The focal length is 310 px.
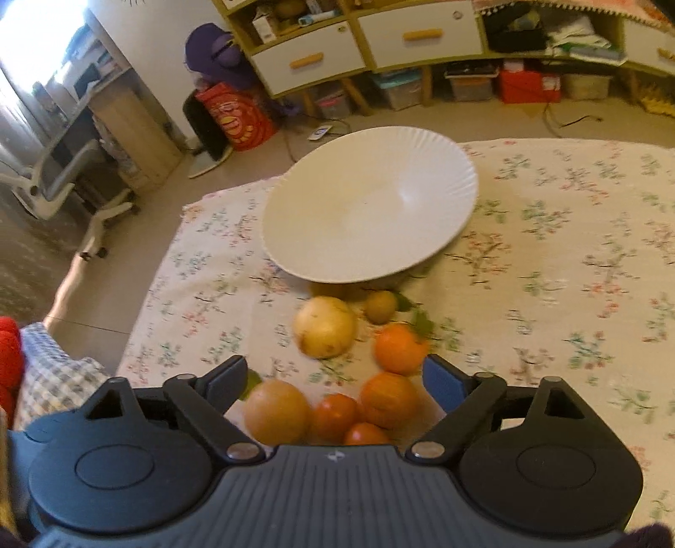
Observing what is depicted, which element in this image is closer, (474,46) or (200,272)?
(200,272)

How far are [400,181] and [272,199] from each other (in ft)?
0.45

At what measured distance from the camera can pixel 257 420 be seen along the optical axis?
0.677ft

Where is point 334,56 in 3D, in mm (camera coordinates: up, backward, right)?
(754, -828, -2)

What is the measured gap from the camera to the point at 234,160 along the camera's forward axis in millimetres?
1272

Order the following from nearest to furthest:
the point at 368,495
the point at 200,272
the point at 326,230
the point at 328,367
the point at 368,495 → the point at 328,367 → the point at 326,230 → the point at 200,272

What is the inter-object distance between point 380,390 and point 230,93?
4.182 ft

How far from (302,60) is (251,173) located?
1.572 feet

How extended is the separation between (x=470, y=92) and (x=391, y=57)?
30.1 centimetres

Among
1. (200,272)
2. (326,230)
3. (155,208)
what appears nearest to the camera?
(326,230)

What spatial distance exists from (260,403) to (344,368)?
0.07 metres

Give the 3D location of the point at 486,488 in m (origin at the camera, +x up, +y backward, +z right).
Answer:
(-0.036, -0.042, 0.027)

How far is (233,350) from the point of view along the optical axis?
28.9cm

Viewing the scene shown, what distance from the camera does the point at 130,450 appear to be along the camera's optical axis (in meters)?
0.05

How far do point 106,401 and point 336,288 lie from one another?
0.21 meters

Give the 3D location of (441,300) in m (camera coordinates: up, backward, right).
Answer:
(-0.011, -0.235, 0.083)

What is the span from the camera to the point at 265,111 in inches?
46.48

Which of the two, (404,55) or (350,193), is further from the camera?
(404,55)

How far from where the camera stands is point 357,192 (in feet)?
1.08

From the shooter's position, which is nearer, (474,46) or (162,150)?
(474,46)

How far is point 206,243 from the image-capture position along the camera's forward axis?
1.305 ft

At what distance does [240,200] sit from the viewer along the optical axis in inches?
16.66

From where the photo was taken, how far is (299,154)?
1.06 meters
